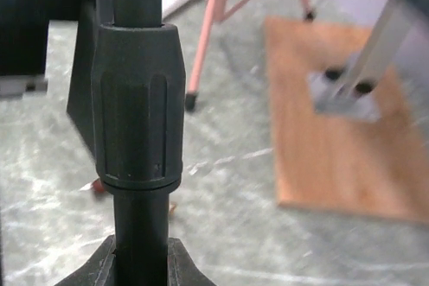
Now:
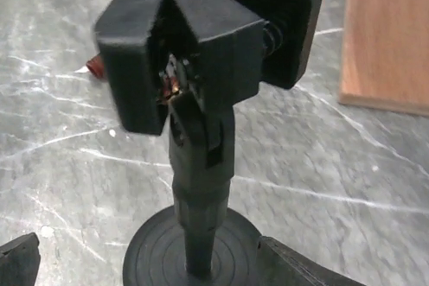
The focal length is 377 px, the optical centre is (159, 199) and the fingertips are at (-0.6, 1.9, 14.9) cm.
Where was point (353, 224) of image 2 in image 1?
out of view
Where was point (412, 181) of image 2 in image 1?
[333, 261]
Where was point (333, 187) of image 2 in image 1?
[283, 270]
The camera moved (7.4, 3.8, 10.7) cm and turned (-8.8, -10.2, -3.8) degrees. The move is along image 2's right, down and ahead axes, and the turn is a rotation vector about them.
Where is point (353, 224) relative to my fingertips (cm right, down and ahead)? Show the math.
Match in image 1: out of view, so can't triangulate
Depth by eye ≈ 28.8 cm
Right of the camera ≈ 15.0 cm
Down from the camera ≈ 1.9 cm
Offset = (right, down, depth) - fingertips = (15.0, 1.9, 28.8) - (-0.6, 1.9, 14.9) = (15.6, 0.0, 13.9) cm
Between the fingers? no
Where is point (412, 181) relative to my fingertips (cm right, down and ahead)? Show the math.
Match in image 1: (333, 261)
Lens distortion: small
Without the rotation = (333, 261) rotated by (8.8, 10.2, 3.8) degrees = (416, 221)
Disparity in y = 221 - 181 = 40 px
Pixels from centre = 221 - 199 = 22 px
Depth = (focal length * move down - pixels from centre * move ahead) / disparity = (377 * 3.8 - 22 * 10.7) / 40 = (1432.6 - 235.4) / 40 = 1197.2 / 40 = 29.9 cm
Right of the camera ≈ 20.4 cm
Down from the camera ≈ -1.4 cm
Offset = (right, down, depth) - fingertips = (20.4, -1.4, 29.9) - (-0.6, 1.9, 14.9) = (21.0, -3.3, 15.0) cm
Between the fingers? no
